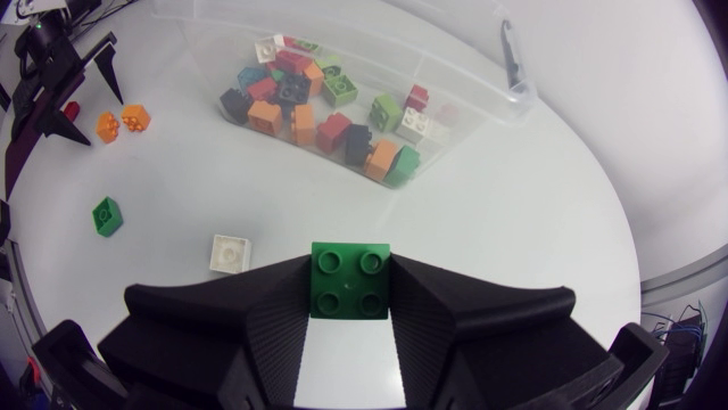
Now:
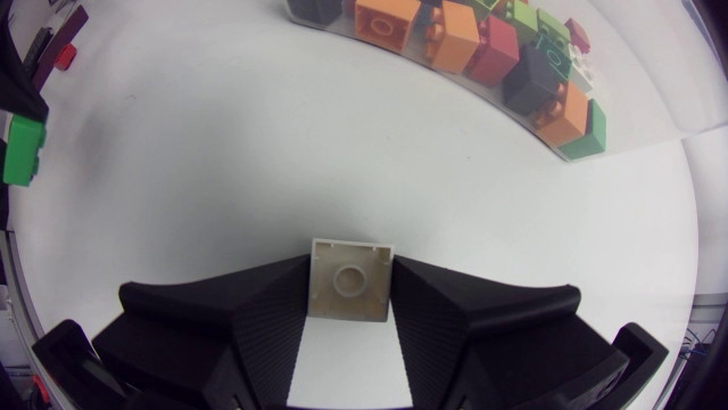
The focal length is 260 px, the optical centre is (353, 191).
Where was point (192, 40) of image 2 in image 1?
[169, 126]
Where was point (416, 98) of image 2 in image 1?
[288, 164]
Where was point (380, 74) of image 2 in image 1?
[270, 152]
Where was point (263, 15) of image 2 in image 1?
[210, 113]
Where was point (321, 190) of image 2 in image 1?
[237, 214]
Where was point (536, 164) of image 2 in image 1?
[366, 194]
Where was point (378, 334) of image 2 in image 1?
hidden
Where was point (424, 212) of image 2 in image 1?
[288, 224]
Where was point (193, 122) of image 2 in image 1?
[173, 179]
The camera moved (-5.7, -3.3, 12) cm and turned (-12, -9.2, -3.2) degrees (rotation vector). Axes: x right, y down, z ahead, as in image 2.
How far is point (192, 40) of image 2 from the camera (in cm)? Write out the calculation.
In image 1: (169, 126)
Lens distortion: too large to triangulate
Depth by eye ≈ 14.3 cm
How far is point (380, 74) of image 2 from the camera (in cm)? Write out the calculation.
In image 1: (270, 152)
Lens distortion: too large to triangulate
Depth by eye ≈ 13.8 cm
